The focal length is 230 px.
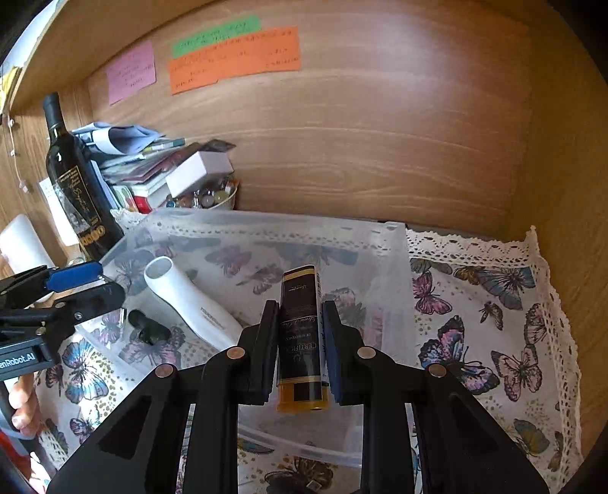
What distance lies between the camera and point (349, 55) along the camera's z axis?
19.5 centimetres

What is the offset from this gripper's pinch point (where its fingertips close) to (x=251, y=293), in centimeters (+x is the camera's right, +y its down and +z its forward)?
(-4.7, 0.4, 9.3)

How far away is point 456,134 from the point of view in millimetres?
217

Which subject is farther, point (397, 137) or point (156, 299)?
point (397, 137)

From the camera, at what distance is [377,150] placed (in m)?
0.267

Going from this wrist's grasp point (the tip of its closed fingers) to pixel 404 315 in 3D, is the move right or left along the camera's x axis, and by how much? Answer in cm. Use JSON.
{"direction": "right", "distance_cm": 5.4}

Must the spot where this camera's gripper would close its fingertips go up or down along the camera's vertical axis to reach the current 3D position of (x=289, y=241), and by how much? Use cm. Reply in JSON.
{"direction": "up", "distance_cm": 4.9}

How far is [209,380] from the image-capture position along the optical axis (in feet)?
0.206

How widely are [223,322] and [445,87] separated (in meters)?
0.340

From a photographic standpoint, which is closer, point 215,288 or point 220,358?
point 220,358

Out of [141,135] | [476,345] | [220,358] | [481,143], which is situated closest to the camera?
[220,358]

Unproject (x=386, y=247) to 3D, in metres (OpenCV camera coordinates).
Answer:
(0.099, -0.006, 0.253)

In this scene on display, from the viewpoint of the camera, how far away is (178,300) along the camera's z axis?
18.1 cm

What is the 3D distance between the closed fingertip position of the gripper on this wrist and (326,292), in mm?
91

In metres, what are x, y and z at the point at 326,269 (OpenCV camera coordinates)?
(0.028, 0.018, 0.240)

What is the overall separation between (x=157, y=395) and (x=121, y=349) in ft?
0.598

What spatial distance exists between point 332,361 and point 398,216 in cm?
28.4

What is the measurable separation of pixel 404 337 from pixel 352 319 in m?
0.094

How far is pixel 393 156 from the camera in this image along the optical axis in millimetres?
266

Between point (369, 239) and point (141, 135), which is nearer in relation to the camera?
point (369, 239)

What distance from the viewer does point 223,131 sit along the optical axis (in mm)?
297

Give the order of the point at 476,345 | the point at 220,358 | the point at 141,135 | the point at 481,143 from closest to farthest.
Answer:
1. the point at 220,358
2. the point at 476,345
3. the point at 481,143
4. the point at 141,135

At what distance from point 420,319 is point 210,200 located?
278mm

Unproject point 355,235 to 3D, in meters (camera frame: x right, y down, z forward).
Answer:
(0.065, -0.019, 0.263)

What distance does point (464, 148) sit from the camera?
0.730 ft

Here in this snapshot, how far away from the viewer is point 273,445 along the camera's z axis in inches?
4.57

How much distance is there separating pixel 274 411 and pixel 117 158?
1.210 feet
